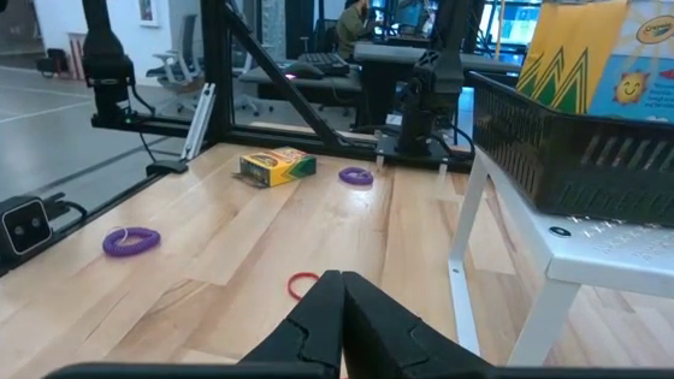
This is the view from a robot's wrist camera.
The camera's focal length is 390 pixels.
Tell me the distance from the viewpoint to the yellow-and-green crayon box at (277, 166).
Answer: About 23 in from the camera.
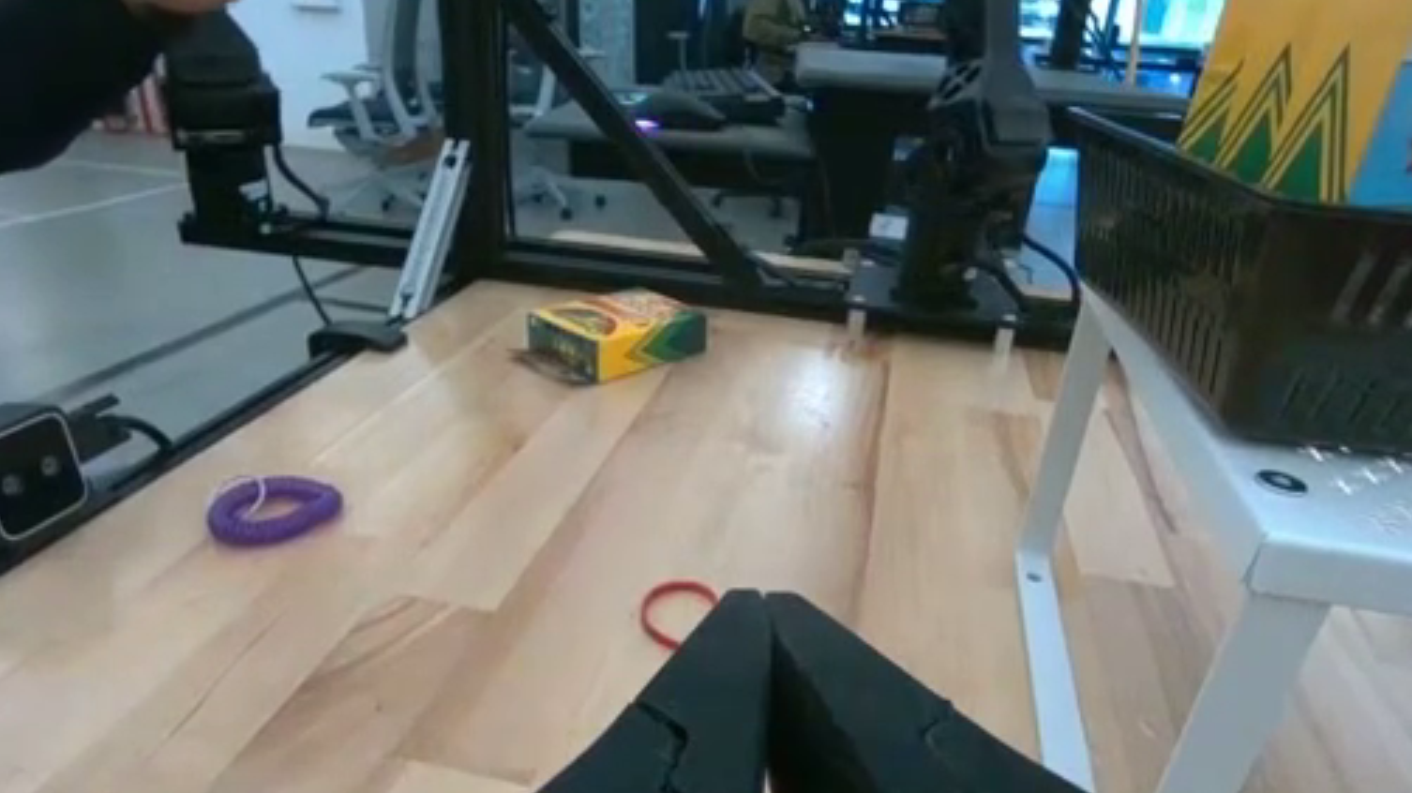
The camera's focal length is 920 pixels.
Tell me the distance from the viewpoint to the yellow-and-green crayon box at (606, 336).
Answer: About 22 in from the camera.
